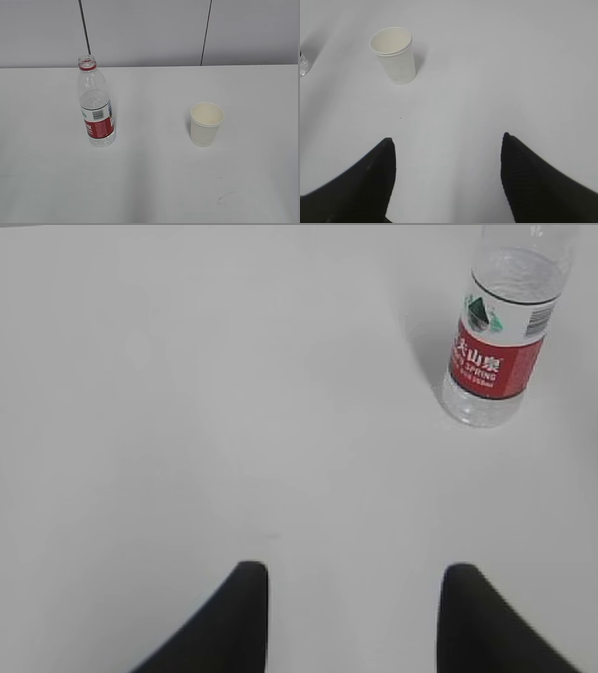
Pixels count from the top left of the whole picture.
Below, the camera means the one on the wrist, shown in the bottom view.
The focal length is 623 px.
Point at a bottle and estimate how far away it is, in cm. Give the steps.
Pixel: (509, 296)
Opposite edges: (471, 271), (561, 294)
Size in the image = sqrt((561 - 471)**2 + (294 - 271)**2) = 93 px
Physical size ~ 5.8 cm
Depth = focal length * physical size / size in the image = 623 * 5.8 / 93 = 38.9 cm
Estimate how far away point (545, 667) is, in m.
0.083
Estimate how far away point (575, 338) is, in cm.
57.0
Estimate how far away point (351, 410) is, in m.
0.493
